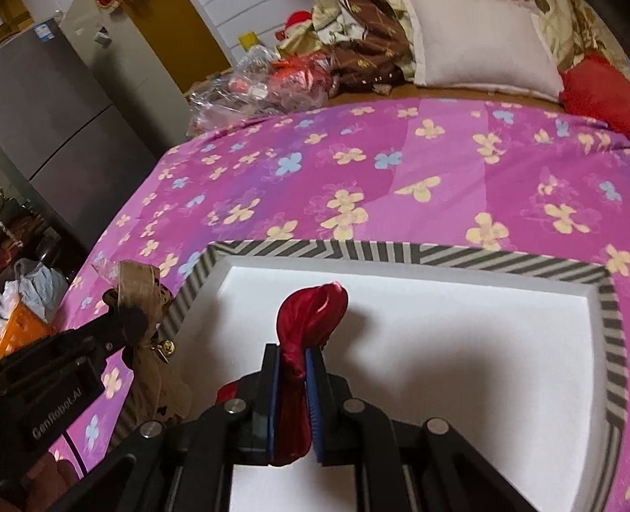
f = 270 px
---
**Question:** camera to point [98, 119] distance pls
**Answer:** 820 mm

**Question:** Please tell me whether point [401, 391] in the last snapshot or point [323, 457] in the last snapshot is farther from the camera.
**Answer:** point [401, 391] in the last snapshot

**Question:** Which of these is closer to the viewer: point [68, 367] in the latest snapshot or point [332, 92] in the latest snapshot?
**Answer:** point [68, 367] in the latest snapshot

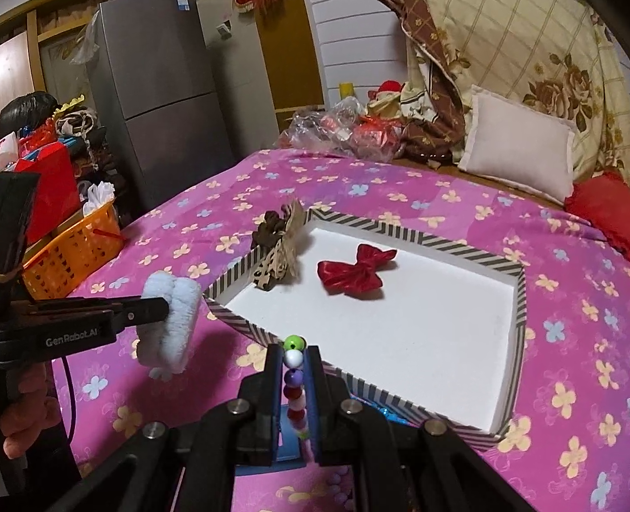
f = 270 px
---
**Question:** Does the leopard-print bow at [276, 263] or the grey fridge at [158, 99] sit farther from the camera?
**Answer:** the grey fridge

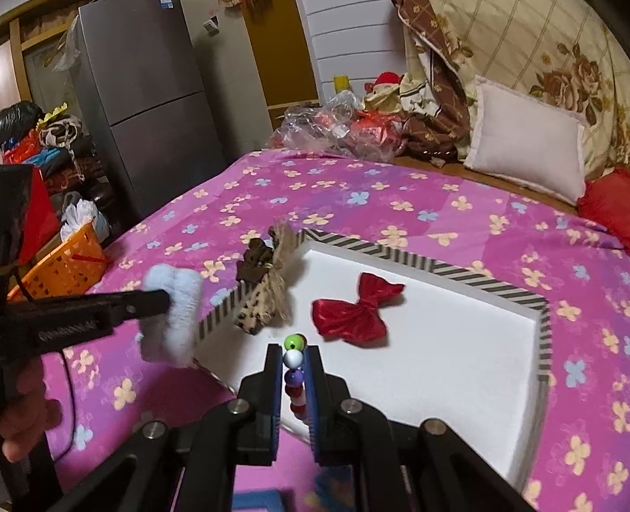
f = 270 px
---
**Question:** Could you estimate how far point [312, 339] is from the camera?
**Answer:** 269 mm

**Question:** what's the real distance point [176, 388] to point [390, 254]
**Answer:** 289 mm

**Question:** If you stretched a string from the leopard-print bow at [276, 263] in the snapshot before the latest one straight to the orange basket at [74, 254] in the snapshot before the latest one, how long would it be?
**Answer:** 461 mm

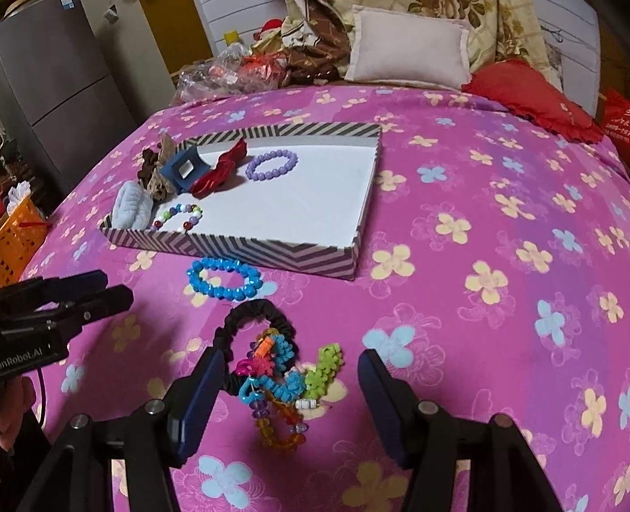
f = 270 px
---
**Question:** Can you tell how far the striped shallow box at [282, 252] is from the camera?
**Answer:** 206 mm

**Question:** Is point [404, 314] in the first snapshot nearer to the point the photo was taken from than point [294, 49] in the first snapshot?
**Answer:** yes

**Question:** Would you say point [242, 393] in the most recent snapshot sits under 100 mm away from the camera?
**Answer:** no

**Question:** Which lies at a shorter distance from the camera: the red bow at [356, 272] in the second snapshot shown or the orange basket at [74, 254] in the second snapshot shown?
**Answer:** the red bow

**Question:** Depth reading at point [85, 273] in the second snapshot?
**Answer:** 437 mm

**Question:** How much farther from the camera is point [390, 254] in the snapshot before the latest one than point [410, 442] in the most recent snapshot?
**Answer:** 257 mm

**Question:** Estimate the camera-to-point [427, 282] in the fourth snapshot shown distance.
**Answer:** 201 mm

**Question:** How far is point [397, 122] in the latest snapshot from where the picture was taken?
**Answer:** 409 mm

